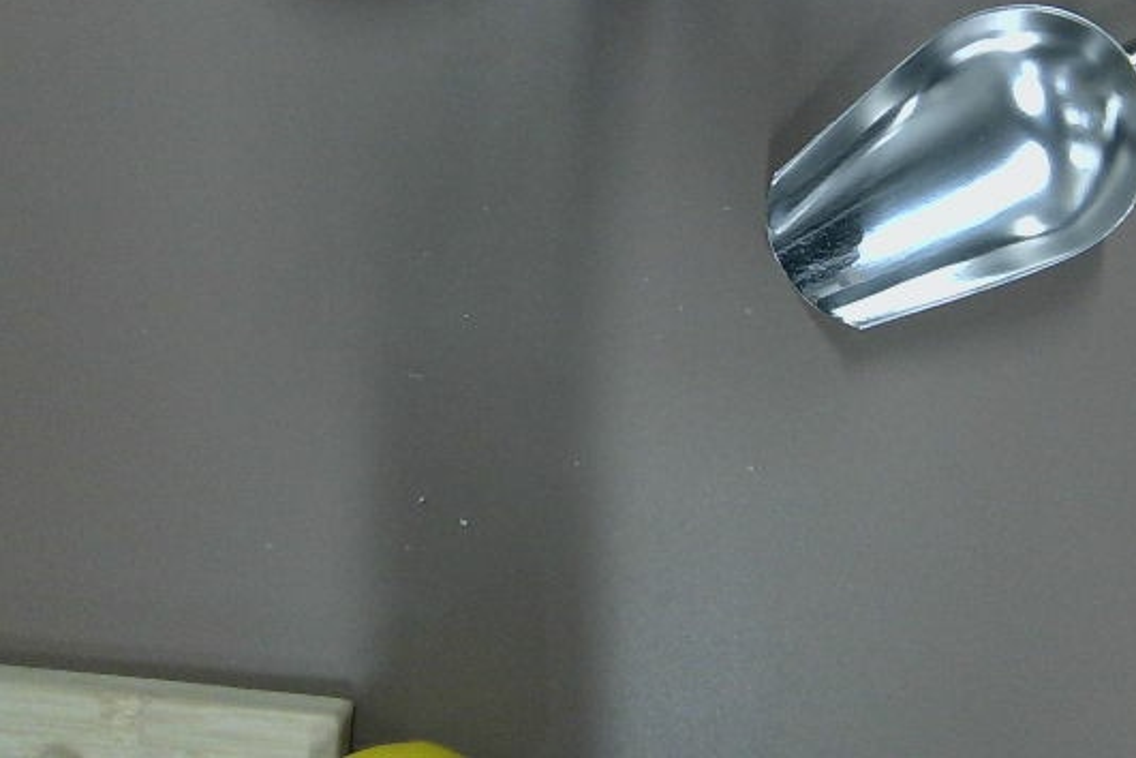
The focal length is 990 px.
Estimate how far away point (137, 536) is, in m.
0.40
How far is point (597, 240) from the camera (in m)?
0.40
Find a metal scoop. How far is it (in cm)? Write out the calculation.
Pixel: (998, 153)
Edges: (1037, 7), (1122, 220)
Size in the image = √((1122 - 1037)² + (220 - 7)²) = 229 px
Actual size ≈ 8.6 cm
Depth = focal length · actual size / size in the image = 990 · 8.6 / 229 = 37.2 cm
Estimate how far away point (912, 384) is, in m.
0.40
